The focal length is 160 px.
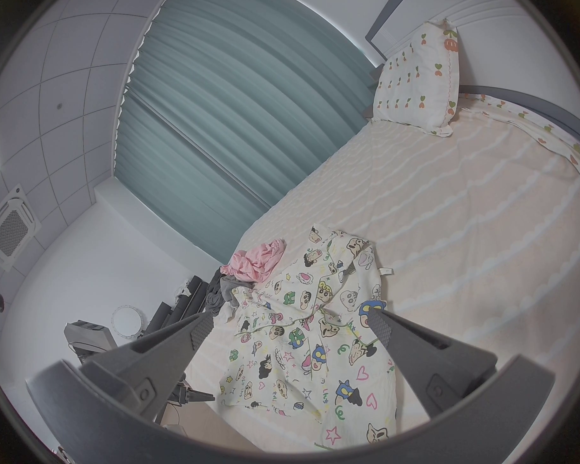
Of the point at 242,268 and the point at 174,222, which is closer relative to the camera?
the point at 242,268

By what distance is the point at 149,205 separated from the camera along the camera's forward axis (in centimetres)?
216.8

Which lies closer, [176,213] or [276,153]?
[276,153]

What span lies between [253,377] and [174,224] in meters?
2.761

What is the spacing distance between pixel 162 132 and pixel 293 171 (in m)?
1.609

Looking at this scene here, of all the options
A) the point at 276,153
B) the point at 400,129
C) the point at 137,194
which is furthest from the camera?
the point at 137,194

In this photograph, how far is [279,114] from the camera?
1254 millimetres

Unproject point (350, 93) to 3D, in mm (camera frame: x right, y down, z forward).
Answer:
(516, -1156, 1085)

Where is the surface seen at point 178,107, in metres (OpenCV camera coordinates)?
(-1.144, -1.288, 1.235)

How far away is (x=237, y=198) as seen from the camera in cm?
189.2

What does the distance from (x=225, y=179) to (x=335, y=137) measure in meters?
1.230

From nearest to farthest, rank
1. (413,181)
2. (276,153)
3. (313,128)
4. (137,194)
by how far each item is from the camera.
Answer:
(413,181), (313,128), (276,153), (137,194)

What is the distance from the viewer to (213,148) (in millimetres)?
1523

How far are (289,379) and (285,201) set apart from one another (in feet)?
3.801

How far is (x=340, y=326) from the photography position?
0.266 metres

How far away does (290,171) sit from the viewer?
1591 mm

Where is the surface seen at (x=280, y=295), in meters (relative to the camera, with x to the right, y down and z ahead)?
(-0.029, 0.194, 0.487)

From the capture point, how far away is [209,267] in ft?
8.657

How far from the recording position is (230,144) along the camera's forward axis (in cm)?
148.1

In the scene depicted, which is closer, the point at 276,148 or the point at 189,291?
the point at 276,148

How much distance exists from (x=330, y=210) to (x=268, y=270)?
0.352 m

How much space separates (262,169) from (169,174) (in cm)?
129.2

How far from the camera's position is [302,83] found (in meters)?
1.062
